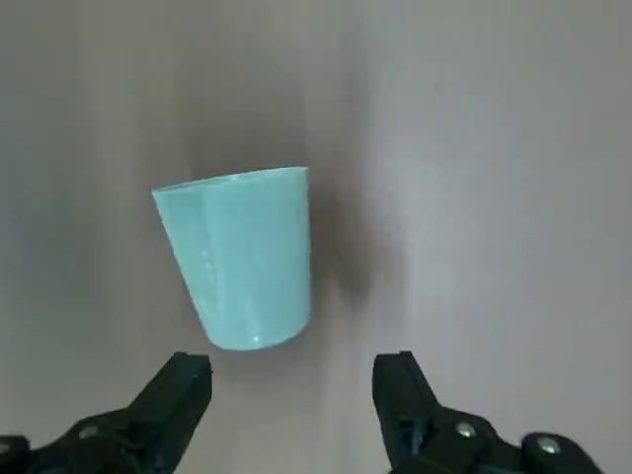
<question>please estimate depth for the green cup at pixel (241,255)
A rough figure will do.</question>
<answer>17cm</answer>
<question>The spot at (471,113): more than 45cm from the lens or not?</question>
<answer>no</answer>
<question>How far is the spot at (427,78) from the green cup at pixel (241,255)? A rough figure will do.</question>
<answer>14cm</answer>
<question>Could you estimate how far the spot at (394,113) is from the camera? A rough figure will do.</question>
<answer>22cm</answer>
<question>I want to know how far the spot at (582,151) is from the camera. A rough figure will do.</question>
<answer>22cm</answer>
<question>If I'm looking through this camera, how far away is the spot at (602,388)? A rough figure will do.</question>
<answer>23cm</answer>
